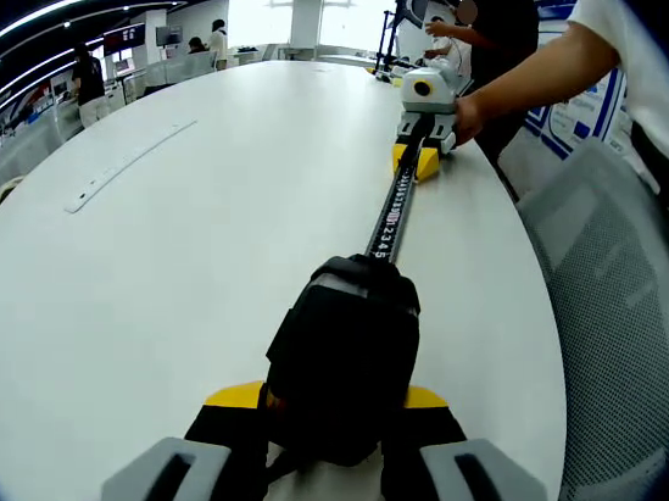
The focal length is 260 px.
* **closer one (the spot at pixel <396, 263>, the spot at pixel <464, 335>):** The spot at pixel <464, 335>.
* **closer one (the spot at pixel <418, 273>, the spot at pixel <435, 172>):** The spot at pixel <418, 273>.
* **closer one (the spot at pixel <525, 326>, the spot at pixel <289, 483>):** The spot at pixel <289, 483>.
* **the spot at pixel <145, 144> depth from viewpoint:** 336 mm.
